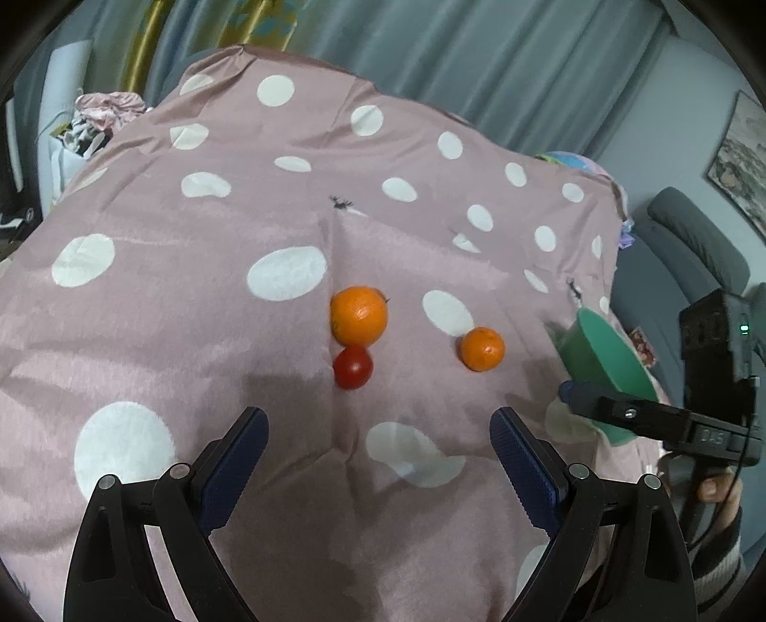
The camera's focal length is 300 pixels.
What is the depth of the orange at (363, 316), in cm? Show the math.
True size: about 4.2 cm
Endpoints: (330, 316), (387, 316)
Size in the image = 387 - 330 = 57 px
Distance from the camera = focal length * true size / size in the image = 300 * 4.2 / 57 = 22.1 cm
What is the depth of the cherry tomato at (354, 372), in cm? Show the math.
True size: about 2.8 cm
Endpoints: (343, 349), (361, 386)
Size in the image = sqrt((361 - 343)^2 + (386 - 349)^2) = 41 px
Distance from the camera = focal length * true size / size in the image = 300 * 2.8 / 41 = 20.5 cm
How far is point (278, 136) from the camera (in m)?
0.436
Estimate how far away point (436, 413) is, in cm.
22.4
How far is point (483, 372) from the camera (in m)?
0.282
